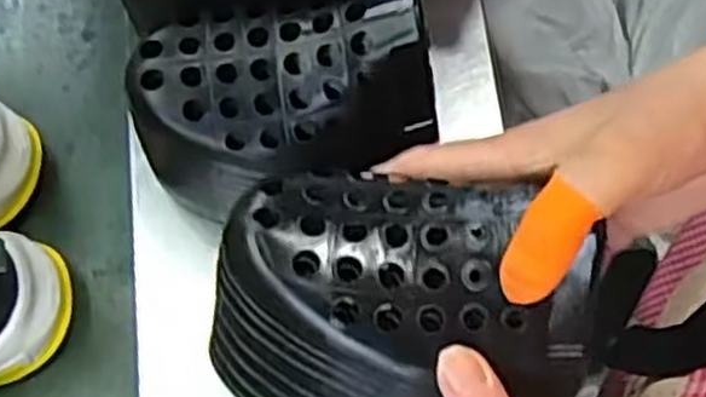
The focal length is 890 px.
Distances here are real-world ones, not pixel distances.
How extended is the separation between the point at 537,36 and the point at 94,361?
1.844 feet

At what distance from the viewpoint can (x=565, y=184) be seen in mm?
298

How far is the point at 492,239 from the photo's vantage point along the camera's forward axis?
0.32 m

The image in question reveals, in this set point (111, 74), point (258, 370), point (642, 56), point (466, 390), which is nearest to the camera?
point (466, 390)

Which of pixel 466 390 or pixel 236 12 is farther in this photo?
pixel 236 12

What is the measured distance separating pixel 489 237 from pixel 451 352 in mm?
43

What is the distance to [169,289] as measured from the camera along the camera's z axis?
100.8 centimetres

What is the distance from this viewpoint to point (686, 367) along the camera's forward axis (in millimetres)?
427

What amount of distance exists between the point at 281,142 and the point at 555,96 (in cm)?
49.1

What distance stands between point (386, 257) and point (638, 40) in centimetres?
69.3

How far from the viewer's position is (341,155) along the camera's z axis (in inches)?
18.00

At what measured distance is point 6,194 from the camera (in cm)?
54.2

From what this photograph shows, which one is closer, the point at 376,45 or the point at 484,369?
the point at 484,369

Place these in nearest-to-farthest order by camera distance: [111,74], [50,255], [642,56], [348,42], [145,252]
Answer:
[348,42], [50,255], [111,74], [642,56], [145,252]

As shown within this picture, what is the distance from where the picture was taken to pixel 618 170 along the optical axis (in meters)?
0.29

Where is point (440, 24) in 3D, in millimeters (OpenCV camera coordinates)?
(68, -134, 701)

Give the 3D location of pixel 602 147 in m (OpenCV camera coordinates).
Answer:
(0.083, -0.017, 0.298)

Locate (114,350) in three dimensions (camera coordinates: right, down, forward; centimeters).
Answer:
(-14.4, 9.2, 53.9)

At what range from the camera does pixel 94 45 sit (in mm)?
620

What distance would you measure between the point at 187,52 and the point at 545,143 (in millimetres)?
201

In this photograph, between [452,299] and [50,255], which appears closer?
[452,299]

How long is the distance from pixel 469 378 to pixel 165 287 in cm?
75.6

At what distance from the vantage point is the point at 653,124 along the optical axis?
0.978 ft
